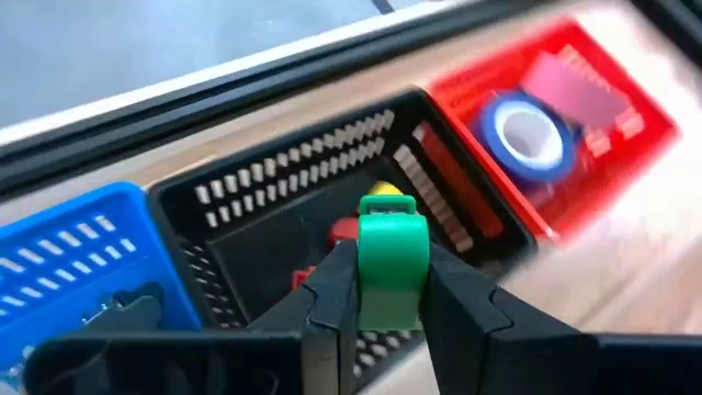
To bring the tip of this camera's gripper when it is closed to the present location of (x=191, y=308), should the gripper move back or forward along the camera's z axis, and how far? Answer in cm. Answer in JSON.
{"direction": "forward", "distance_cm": 2.4}

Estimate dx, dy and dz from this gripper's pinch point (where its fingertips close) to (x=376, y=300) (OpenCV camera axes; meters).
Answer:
(-0.004, 0.005, -0.021)

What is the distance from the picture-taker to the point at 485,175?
7.63 inches

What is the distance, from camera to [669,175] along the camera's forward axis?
0.304 m

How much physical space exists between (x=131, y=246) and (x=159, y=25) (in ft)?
4.164

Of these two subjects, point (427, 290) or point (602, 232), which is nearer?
point (427, 290)

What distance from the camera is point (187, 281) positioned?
0.136 m

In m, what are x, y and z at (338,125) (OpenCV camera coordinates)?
(-0.008, -0.040, 0.188)

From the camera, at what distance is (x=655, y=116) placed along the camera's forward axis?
0.801ft

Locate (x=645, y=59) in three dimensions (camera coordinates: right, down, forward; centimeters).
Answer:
(30.0, -14.5, 36.0)

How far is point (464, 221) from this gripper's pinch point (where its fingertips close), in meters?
0.120

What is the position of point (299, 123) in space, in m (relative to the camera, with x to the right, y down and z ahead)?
(-0.036, -0.053, 0.241)

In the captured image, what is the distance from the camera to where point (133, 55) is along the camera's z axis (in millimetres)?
1080

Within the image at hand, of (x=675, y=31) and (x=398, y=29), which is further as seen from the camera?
(x=675, y=31)

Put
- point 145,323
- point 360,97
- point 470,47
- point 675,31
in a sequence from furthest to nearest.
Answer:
point 675,31 > point 470,47 > point 360,97 > point 145,323

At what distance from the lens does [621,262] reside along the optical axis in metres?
0.257

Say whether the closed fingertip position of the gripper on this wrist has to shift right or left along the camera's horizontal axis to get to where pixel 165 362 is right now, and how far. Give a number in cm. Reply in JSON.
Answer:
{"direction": "left", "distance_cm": 2.9}

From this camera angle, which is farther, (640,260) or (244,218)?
(640,260)

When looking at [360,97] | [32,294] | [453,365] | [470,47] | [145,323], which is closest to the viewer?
[453,365]

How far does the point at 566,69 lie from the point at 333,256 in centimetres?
20.4

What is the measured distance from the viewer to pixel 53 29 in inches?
41.92

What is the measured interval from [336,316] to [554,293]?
0.224 metres

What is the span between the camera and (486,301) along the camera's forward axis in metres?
0.068

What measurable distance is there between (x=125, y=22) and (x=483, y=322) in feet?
4.743

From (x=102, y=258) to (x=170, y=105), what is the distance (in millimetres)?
98

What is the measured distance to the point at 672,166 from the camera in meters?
0.309

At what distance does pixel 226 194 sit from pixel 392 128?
0.107 meters
